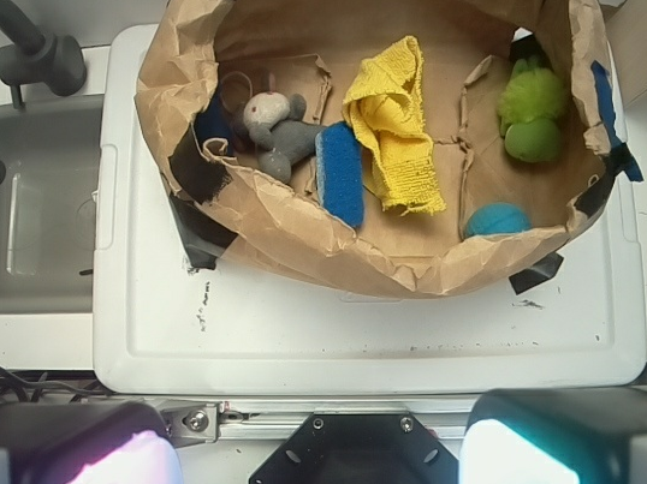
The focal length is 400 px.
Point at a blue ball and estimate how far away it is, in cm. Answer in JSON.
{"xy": [497, 221], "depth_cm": 24.3}
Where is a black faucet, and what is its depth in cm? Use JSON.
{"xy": [11, 53], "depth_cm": 29.6}
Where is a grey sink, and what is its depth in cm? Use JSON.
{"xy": [23, 221], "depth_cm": 39.4}
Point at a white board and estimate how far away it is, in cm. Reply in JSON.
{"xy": [373, 335], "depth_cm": 28.8}
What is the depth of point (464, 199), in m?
0.28
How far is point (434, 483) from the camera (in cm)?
25.3
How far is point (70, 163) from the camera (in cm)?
39.2
